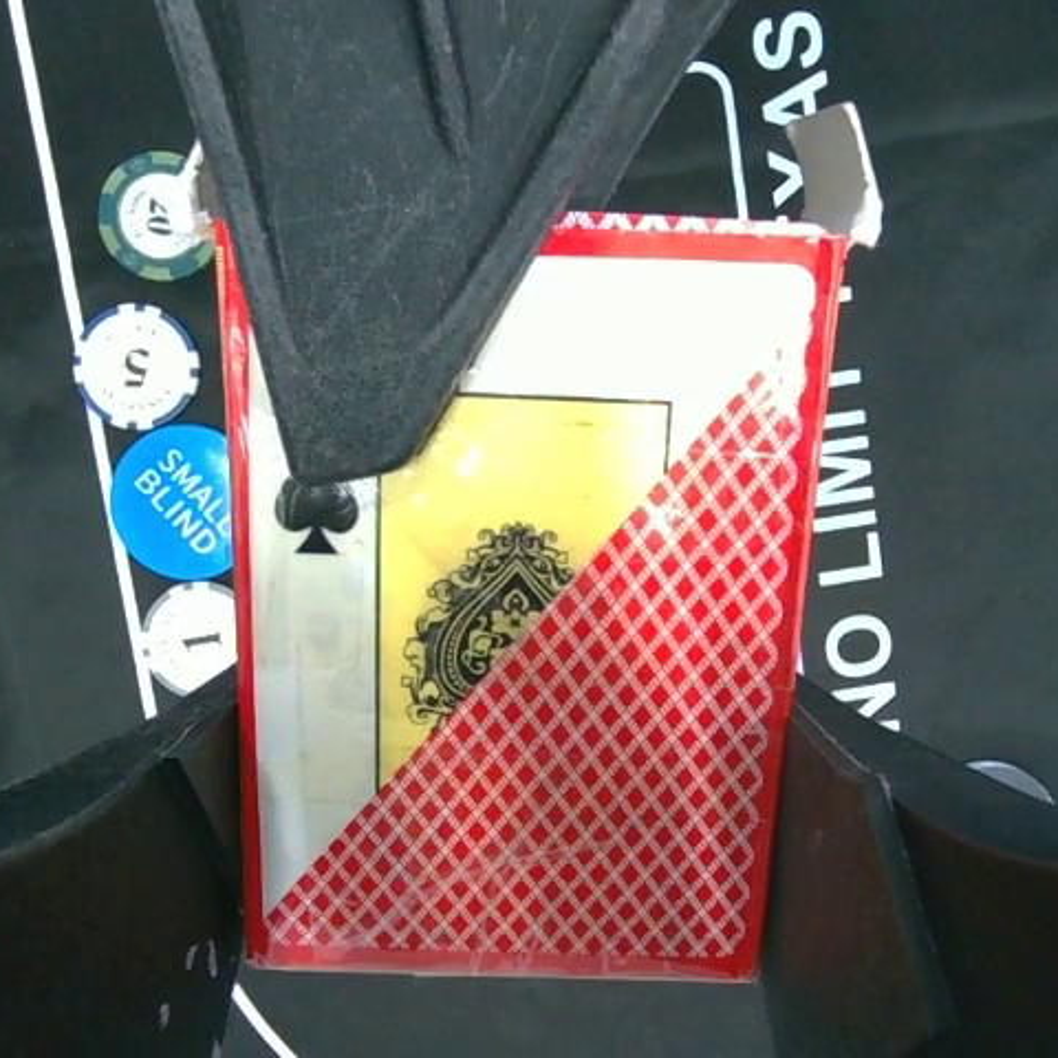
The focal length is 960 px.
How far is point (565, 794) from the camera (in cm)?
10.8
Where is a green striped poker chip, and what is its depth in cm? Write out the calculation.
Location: (148, 225)
Opposite edges: (130, 160), (169, 281)
Apparent size = √((169 - 130)² + (281 - 160)²) = 127 px
Real size ≈ 3.9 cm
Depth = focal length · real size / apparent size = 960 · 3.9 / 127 = 29.5 cm
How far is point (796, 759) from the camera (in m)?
0.10
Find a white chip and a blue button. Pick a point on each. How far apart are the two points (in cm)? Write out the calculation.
White chip: pixel (135, 353), depth ≈ 30.5 cm
Blue button: pixel (175, 512), depth ≈ 30.8 cm
Offset in the image plane ≈ 5.2 cm
Depth offset = 30.8 - 30.5 = 0.3 cm
Distance = √(offset in the image plane² + depth offset²) = √(5.2² + 0.3²) = 5.2 cm
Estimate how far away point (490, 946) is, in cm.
11.1
